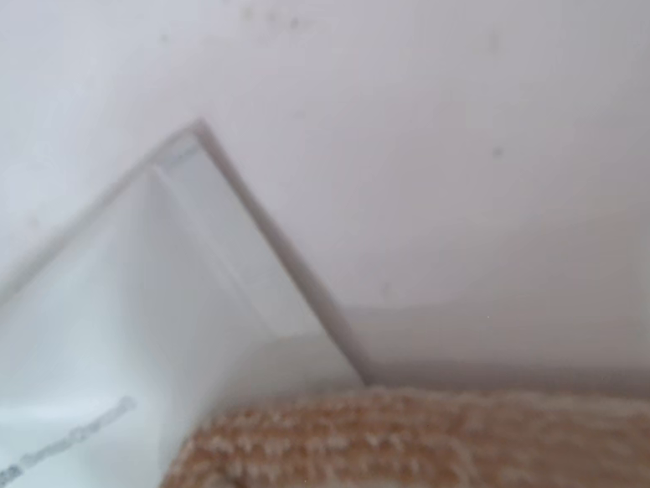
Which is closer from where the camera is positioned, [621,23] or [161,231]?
[621,23]

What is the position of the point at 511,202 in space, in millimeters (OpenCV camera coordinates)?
(22, -5, 69)

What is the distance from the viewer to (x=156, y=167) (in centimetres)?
7.5

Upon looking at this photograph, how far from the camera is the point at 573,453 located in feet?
0.245

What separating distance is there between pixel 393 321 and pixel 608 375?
2.9cm

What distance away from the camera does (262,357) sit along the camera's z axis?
0.085 meters

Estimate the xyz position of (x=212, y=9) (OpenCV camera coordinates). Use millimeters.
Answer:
(-13, -25, 64)

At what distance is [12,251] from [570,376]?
8.5 cm

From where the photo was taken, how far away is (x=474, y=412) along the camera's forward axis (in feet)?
0.259

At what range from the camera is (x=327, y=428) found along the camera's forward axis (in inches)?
3.24

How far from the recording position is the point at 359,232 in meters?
0.075

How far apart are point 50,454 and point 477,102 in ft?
0.267

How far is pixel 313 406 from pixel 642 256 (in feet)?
0.154

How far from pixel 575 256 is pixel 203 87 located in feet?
0.162

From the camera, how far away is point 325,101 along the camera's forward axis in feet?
0.219

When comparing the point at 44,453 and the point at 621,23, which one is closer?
the point at 621,23

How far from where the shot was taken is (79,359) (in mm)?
84

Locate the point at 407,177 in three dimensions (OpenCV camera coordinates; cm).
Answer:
(1.0, -0.8, 7.0)

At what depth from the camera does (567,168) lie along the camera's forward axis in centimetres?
6.6

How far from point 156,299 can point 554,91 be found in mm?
58
